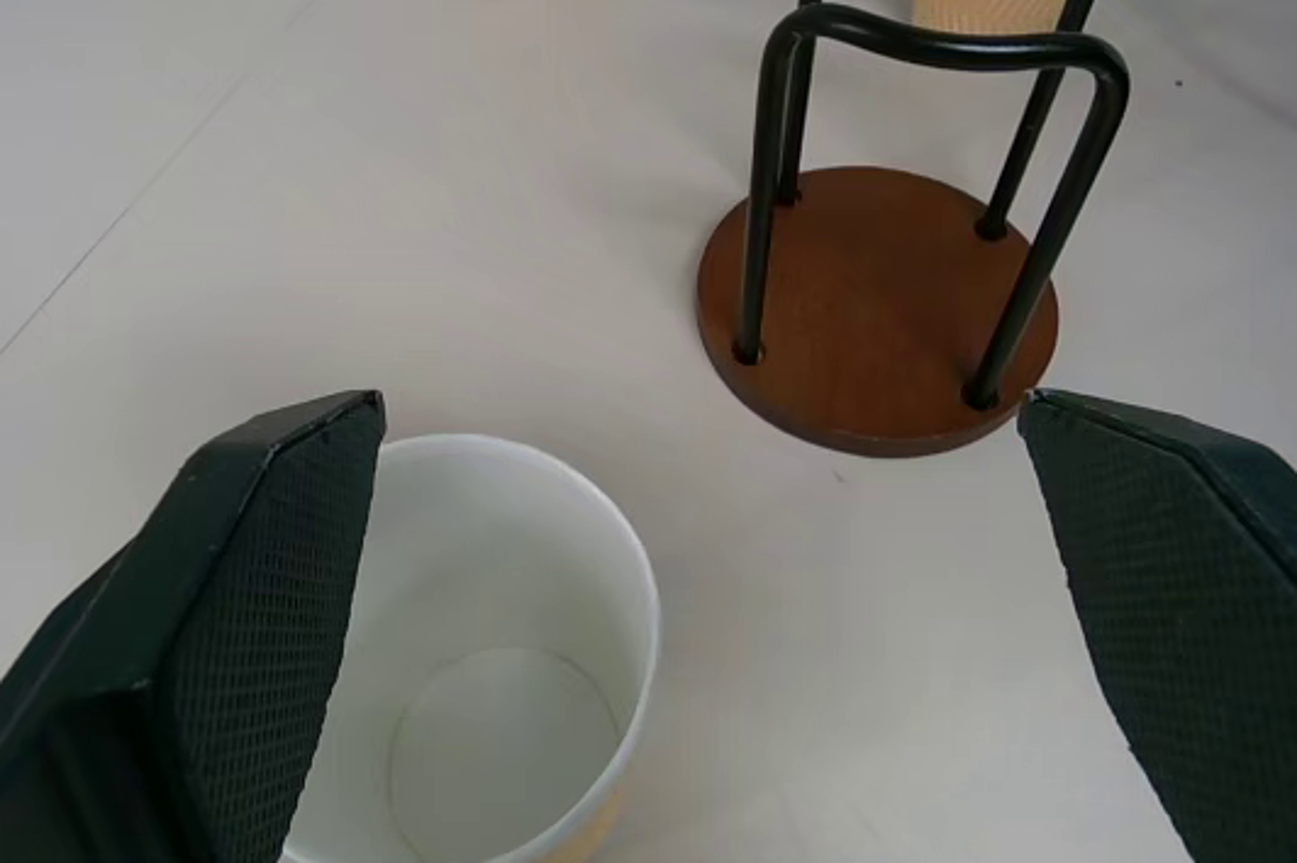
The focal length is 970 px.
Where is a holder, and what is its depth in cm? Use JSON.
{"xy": [849, 344], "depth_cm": 27.6}
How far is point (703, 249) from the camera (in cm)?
30.9
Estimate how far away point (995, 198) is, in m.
0.286
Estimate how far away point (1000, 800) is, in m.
0.214
